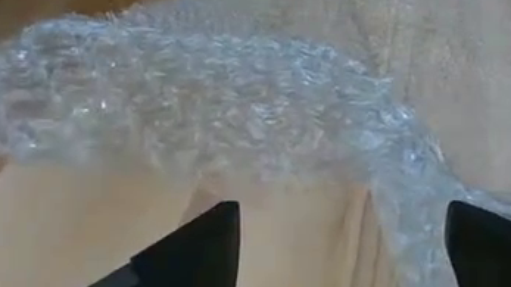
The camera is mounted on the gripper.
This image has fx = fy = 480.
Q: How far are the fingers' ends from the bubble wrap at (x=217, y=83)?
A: 224 millimetres
